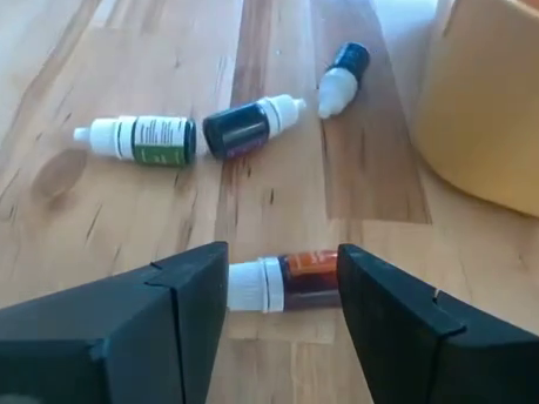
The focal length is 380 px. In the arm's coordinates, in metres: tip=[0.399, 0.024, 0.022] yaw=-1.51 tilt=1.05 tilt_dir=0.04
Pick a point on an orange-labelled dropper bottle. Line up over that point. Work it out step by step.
Orange-labelled dropper bottle: at (282, 278)
Where the gripper would land: (282, 282)
Error right in the picture: about -0.001 m
Error up in the picture: about 0.002 m
Picture right, in the arm's axes = (cos(yaw), sin(yaw)) = (cos(-1.51), sin(-1.51)) = (0.061, -0.998)
Picture up, in the arm's axes = (-sin(yaw), cos(yaw)) = (0.998, 0.061)
Move = error right * picture right + error up * picture up = -0.001 * (0.061, -0.998) + 0.002 * (0.998, 0.061) = (0.002, 0.001) m
Goal = tip + move = (0.399, 0.024) + (0.002, 0.001) = (0.401, 0.025) m
Distance to move = sqrt(0.002^2 + 0.001^2) = 0.002 m
Lined up before the move (within 0.02 m)? 0.002 < 0.02, so yes
